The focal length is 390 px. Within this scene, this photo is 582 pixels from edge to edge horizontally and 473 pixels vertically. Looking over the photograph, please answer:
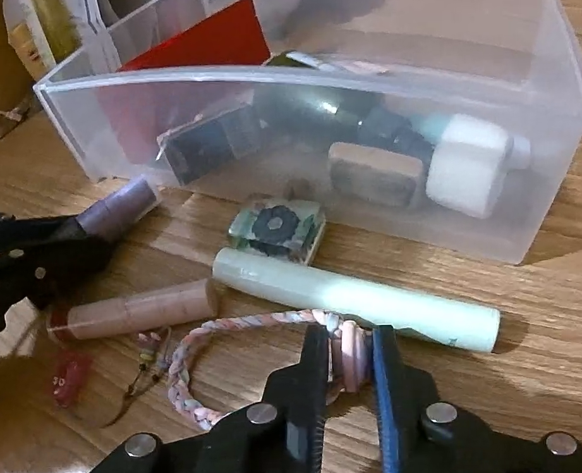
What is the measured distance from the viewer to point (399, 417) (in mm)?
71

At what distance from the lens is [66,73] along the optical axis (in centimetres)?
19.0

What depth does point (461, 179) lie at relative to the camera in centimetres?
11.7

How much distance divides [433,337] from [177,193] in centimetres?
15.2

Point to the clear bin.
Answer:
(553, 88)

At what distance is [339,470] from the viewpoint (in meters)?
0.106

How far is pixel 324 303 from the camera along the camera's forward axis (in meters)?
0.134

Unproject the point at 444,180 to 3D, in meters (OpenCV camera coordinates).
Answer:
(0.050, -0.019, 0.121)

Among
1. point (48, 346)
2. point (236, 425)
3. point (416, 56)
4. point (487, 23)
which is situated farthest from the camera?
point (416, 56)

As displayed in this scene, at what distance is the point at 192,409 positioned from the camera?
12.7 cm

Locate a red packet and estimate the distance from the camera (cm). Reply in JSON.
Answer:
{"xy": [205, 42], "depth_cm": 22.8}

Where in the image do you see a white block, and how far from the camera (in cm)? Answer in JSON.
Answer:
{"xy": [467, 164], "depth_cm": 11.1}

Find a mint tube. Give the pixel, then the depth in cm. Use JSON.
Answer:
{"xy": [357, 297], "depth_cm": 13.0}

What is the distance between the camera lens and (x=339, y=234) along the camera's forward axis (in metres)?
0.167

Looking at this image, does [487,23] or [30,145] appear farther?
[30,145]

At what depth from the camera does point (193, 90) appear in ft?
0.447

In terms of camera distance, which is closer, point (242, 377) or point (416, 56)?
point (242, 377)

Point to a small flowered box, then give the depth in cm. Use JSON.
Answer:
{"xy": [278, 226], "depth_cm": 15.9}

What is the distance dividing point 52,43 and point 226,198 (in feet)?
0.993

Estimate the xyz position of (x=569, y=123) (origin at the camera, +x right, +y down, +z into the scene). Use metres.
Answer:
(0.072, -0.031, 0.081)

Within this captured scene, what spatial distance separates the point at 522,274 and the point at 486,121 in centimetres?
7.2

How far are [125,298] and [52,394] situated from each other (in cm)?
5.7

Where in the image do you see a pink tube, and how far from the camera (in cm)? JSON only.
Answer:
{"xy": [143, 312], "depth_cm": 14.8}
